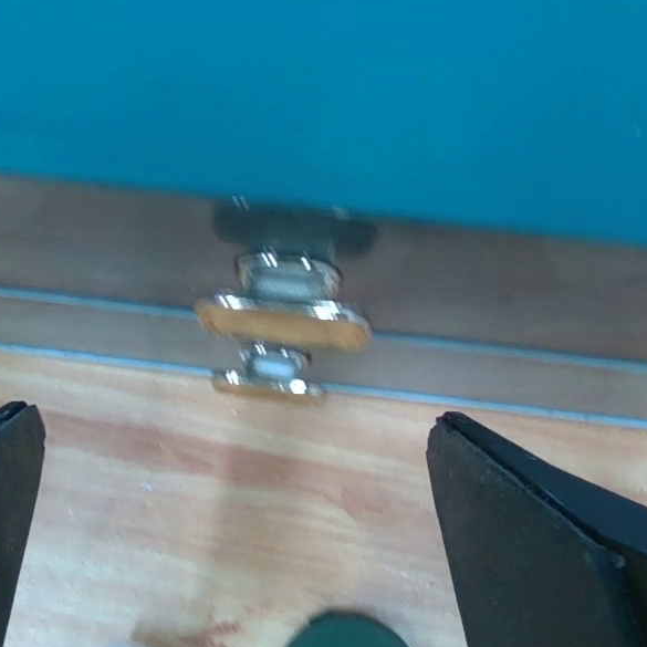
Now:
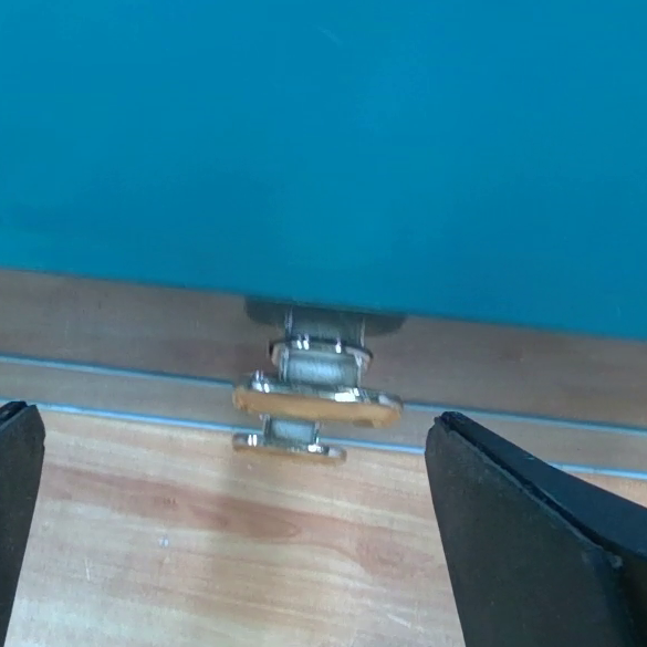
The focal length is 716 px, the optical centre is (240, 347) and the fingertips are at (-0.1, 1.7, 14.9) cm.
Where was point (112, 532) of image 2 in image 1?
[95, 476]
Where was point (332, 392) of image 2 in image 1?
[299, 305]
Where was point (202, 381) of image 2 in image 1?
[177, 309]
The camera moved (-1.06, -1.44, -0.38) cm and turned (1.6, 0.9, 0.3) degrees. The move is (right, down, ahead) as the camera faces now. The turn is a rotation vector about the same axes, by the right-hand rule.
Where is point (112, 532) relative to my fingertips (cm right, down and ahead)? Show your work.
Match in image 1: (95, 476)
Lens distortion: small
Corrected for the turn = (95, 476) rotated by (-1.6, -0.9, -0.3) degrees = (83, 498)
Parallax in y = 498 - 532 = -34 px
Pixels from centre = 498 - 347 = 151 px
Depth = (focal length · move down - pixels from centre · move ahead) / parallax = (716 · (-1.44) - 151 · (-0.38)) / (-34) = (-1031.04 - (-57.38)) / (-34) = -973.66 / (-34) = 28.6 cm
Right of the camera = (x - centre x) · depth / focal length = (112 - 240) · 28.6 / 716 = -5.1 cm
Down from the camera = (y - centre y) · depth / focal length = (532 - 347) · 28.6 / 716 = 7.4 cm
Offset = (right, down, depth) - fingertips = (-5.1, 7.4, 28.6) - (-0.1, 1.7, 14.9) = (-5.0, 5.7, 13.7) cm
If I closed now, would that point be between the fingertips? no
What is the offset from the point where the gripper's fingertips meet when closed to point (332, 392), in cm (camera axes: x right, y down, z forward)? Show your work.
Match in image 1: (299, 305)
Lens distortion: small
Corrected for the turn = (299, 305) rotated by (-1.6, -0.9, -0.3) degrees = (287, 325)
Parallax in y = 325 - 392 = -67 px
Pixels from centre = 325 - 347 = -22 px
Depth = (focal length · move down - pixels from centre · move ahead) / parallax = (716 · (-1.44) - (-22) · (-0.38)) / (-67) = (-1031.04 - 8.36) / (-67) = -1039.4 / (-67) = 15.5 cm
Right of the camera = (x - centre x) · depth / focal length = (332 - 240) · 15.5 / 716 = 2.0 cm
Down from the camera = (y - centre y) · depth / focal length = (392 - 347) · 15.5 / 716 = 1.0 cm
Offset = (right, down, depth) - fingertips = (2.0, 1.0, 15.5) - (-0.1, 1.7, 14.9) = (2.1, -0.7, 0.6) cm
If I closed now, would that point be between the fingertips? maybe
